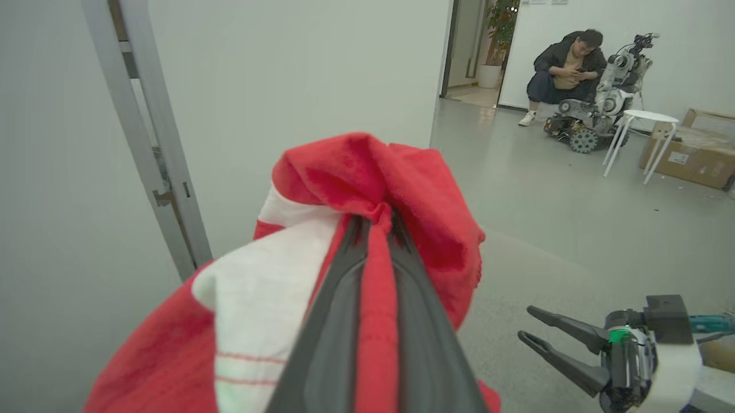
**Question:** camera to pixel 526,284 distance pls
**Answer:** Approximately 559 mm.

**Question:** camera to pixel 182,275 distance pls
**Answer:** Approximately 620 mm.

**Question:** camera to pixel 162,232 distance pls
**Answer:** Approximately 563 mm.

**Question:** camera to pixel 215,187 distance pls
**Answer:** Approximately 612 mm.

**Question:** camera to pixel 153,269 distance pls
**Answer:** Approximately 574 mm.

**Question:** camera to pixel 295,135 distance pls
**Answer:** Approximately 719 mm.

